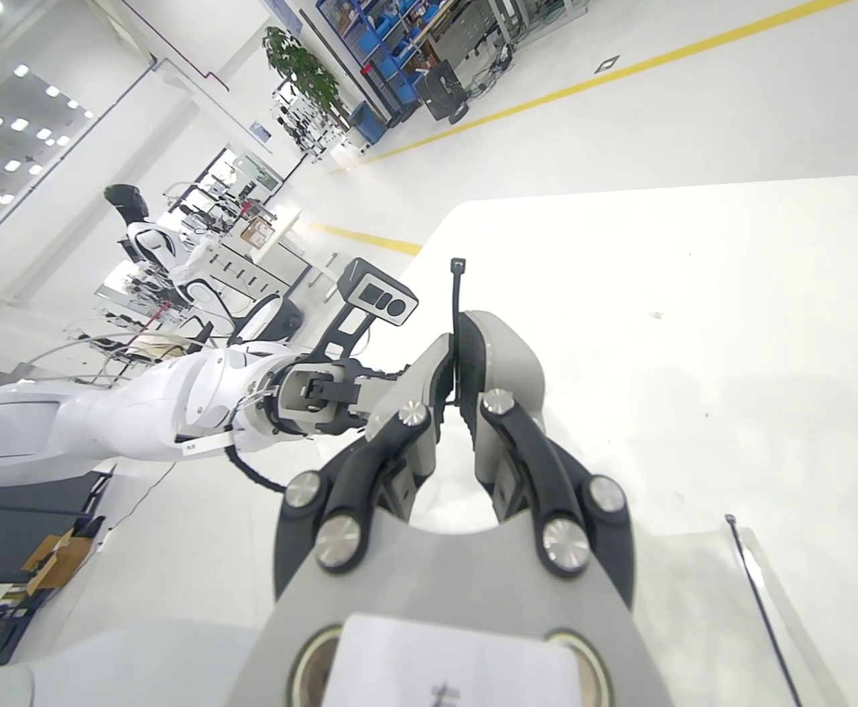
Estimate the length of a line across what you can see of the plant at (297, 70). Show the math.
Actual size ≈ 51.3 cm
Endpoints: (289, 81), (313, 54)
Apparent size = sqrt((313 - 289)^2 + (81 - 54)^2) = 36 px
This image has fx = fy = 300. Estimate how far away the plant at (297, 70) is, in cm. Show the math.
Distance = focal length * actual size / apparent size = 300 * 51.3 / 36 = 427.5 cm
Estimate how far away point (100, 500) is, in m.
3.55
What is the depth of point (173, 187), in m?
4.85
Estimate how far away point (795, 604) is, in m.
0.17
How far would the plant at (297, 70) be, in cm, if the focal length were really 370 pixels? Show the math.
Distance = focal length * actual size / apparent size = 370 * 51.3 / 36 = 527.2 cm
